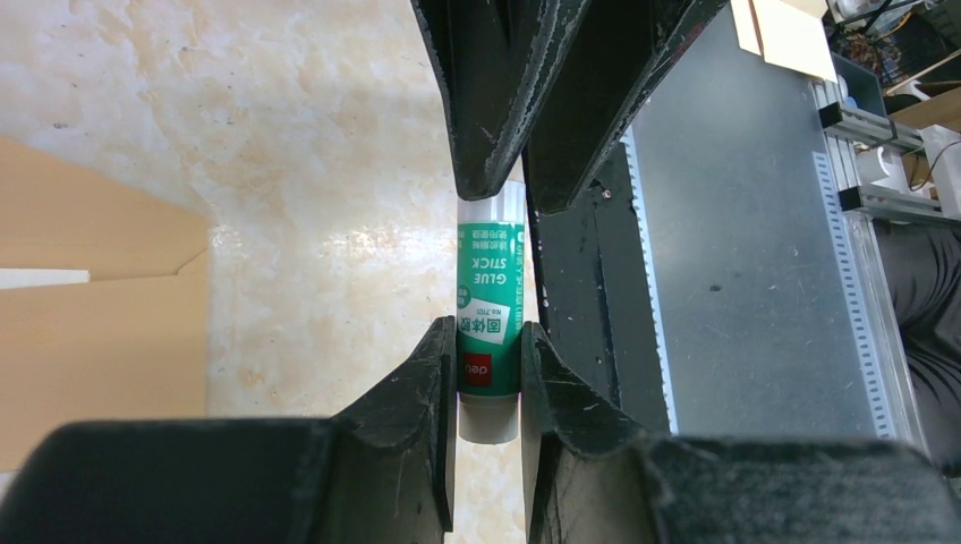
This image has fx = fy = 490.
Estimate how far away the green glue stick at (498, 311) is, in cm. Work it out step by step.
Real size ≈ 1.8 cm
Edge pixels: (457, 311), (522, 312)
Size in the image = √((522 − 457)² + (312 − 311)²) = 65 px
Depth = focal length × real size / size in the image = 490 × 1.8 / 65 = 13.6 cm
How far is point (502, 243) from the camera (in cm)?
13.3
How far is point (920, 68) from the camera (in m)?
3.007
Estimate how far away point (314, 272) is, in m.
0.313
